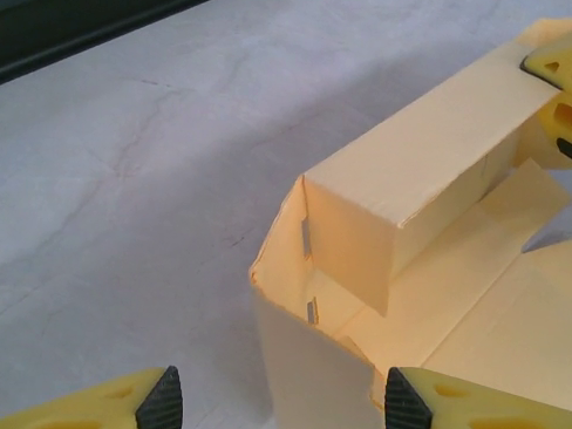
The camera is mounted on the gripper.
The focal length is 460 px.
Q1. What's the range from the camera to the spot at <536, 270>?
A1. Roughly 10.7 inches

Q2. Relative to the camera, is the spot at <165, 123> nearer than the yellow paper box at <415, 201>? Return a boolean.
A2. False

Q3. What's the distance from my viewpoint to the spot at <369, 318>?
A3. Roughly 9.1 inches

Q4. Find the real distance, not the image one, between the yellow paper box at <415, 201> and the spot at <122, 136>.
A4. Roughly 6.9 inches

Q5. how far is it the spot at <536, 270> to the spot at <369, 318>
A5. Roughly 4.5 inches

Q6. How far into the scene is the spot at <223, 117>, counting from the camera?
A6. Roughly 10.8 inches

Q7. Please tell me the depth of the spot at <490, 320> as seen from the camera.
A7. Roughly 9.8 inches

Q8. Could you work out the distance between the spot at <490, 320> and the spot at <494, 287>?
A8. Roughly 0.8 inches

